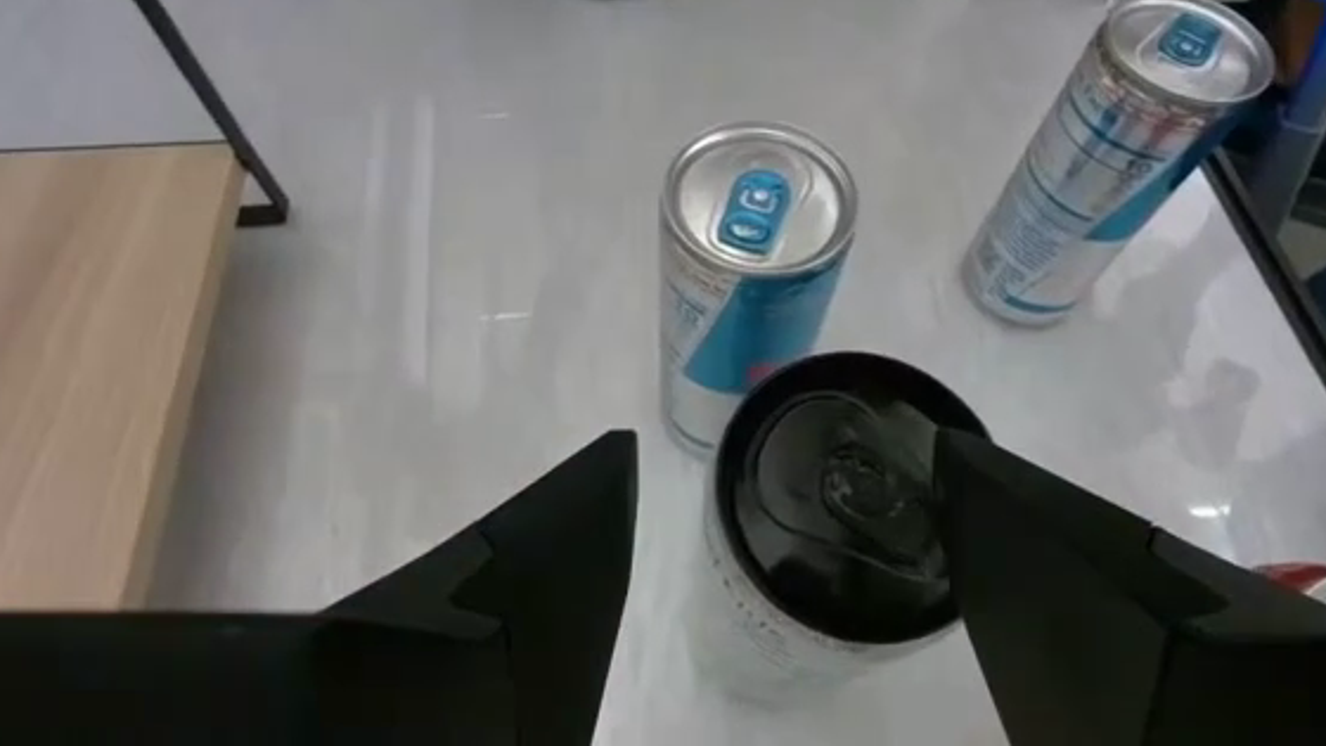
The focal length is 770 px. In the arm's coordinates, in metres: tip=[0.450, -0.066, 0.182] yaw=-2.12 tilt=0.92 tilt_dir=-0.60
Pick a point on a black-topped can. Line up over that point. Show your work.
Black-topped can: at (841, 515)
Going straight down, the gripper lands at: (758, 524)
Offset right in the image ≈ 0.014 m
Offset up in the image ≈ 0.002 m
Image right, in the arm's axes = (cos(yaw), sin(yaw)) = (cos(-2.12), sin(-2.12)) = (-0.522, -0.853)
Image up, in the arm's axes = (-sin(yaw), cos(yaw)) = (0.853, -0.522)
Move = offset right × image right + offset up × image up = 0.014 × (-0.522, -0.853) + 0.002 × (0.853, -0.522) = (-0.006, -0.013) m
Target = tip + move = (0.450, -0.066) + (-0.006, -0.013) = (0.444, -0.079) m
Length of the move = √((-0.006)² + (-0.013)²) = 0.014 m
Lined up before the move (within 0.02 m)? 0.014 < 0.02, so yes
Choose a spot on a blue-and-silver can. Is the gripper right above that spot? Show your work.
Blue-and-silver can: at (747, 273)
Going straight down, the gripper lands at: (758, 524)
Offset right in the image ≈ 0.001 m
Offset up in the image ≈ 0.071 m
Image right, in the arm's axes = (cos(yaw), sin(yaw)) = (cos(-2.12), sin(-2.12)) = (-0.522, -0.853)
Image up, in the arm's axes = (-sin(yaw), cos(yaw)) = (0.853, -0.522)
Move = offset right × image right + offset up × image up = 0.001 × (-0.522, -0.853) + 0.071 × (0.853, -0.522) = (0.060, -0.038) m
Target = tip + move = (0.450, -0.066) + (0.060, -0.038) = (0.510, -0.104) m
Length of the move = √(0.060² + (-0.038)²) = 0.071 m
Lined up (within 0.02 m)? 0.071 ≥ 0.02, so no
